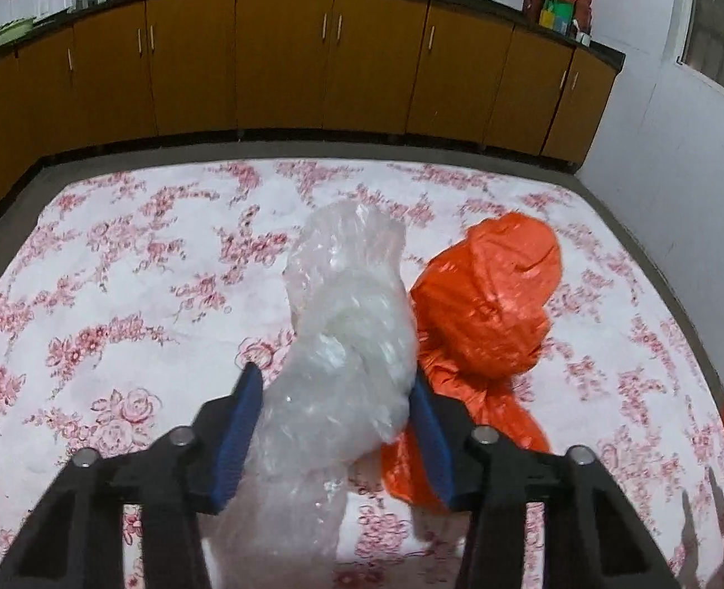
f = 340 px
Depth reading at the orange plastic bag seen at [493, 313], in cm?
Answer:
The depth is 12.0cm.
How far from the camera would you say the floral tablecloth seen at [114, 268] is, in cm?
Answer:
Looks like 16.6cm.
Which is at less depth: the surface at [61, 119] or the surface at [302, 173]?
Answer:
The surface at [302, 173] sits closer.
